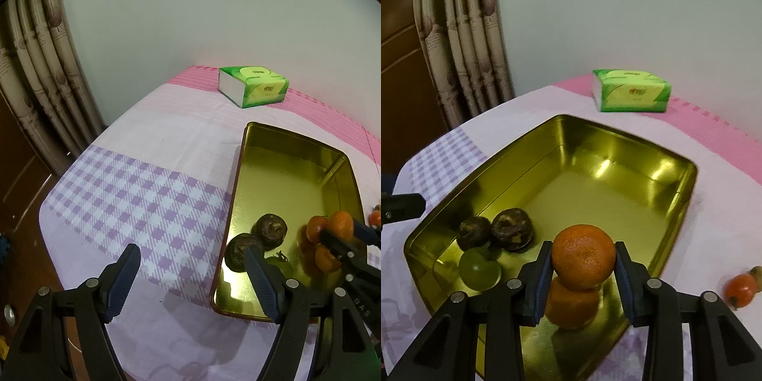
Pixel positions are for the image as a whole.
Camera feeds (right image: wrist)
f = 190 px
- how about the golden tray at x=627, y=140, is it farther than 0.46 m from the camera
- nope
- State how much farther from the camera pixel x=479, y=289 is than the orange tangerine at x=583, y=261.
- I'd say 0.032 m.
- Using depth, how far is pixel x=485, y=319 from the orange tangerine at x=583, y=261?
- They're about 0.055 m apart.
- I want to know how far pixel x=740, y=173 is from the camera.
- I'd say 0.204 m.
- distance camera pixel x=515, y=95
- Roughly 1.018 m from the viewpoint.
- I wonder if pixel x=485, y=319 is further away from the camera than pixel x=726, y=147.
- nope
